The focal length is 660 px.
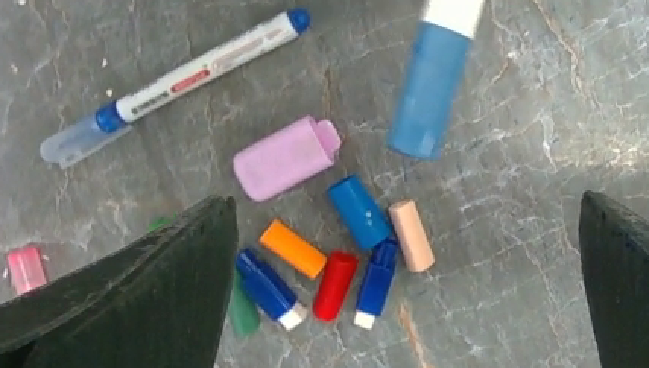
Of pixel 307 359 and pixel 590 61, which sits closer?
pixel 590 61

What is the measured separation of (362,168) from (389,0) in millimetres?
75

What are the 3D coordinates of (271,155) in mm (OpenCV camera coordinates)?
(-21, -12, 283)

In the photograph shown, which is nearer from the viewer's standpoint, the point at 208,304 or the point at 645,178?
the point at 208,304

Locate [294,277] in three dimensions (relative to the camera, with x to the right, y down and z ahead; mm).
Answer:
(-13, 42, 312)

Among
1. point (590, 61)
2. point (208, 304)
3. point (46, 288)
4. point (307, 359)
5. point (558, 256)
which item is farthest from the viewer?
point (307, 359)

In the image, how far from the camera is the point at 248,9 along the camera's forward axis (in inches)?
11.39

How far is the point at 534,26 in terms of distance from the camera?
0.27m

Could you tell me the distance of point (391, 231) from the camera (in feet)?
0.97

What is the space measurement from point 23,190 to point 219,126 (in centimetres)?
9.8

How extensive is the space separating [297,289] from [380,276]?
4.3 centimetres

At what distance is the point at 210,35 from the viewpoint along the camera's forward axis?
0.967ft

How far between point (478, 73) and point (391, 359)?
13.8cm

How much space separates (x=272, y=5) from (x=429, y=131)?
0.16 meters

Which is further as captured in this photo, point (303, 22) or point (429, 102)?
point (303, 22)

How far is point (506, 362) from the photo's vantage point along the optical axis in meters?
0.30

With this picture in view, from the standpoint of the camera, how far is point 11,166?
1.063 ft

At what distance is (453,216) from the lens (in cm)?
29.3

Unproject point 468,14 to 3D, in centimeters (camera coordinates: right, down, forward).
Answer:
(3.3, -3.8, 14.4)

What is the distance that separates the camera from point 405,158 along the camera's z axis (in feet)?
0.95

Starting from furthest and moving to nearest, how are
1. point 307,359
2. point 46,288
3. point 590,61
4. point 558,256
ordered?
point 307,359, point 558,256, point 590,61, point 46,288

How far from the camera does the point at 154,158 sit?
311mm

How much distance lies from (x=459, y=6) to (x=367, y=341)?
20.4 centimetres
